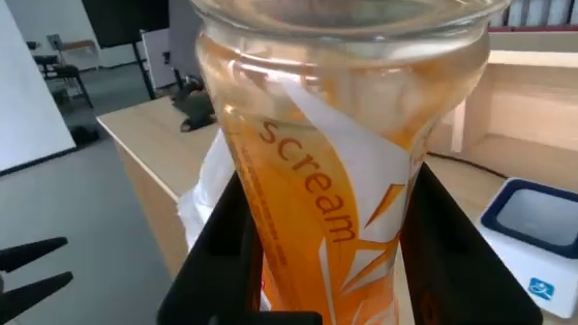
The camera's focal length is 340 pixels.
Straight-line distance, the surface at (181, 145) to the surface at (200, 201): 0.4 metres.
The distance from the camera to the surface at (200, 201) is 0.5 metres.
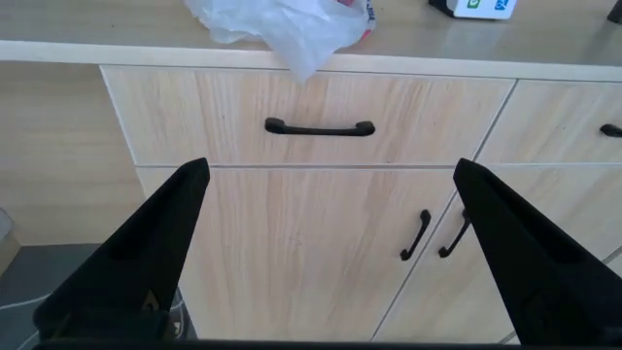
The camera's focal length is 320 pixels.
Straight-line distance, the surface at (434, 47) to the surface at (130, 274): 0.4 metres.
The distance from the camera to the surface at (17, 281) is 1.1 metres.
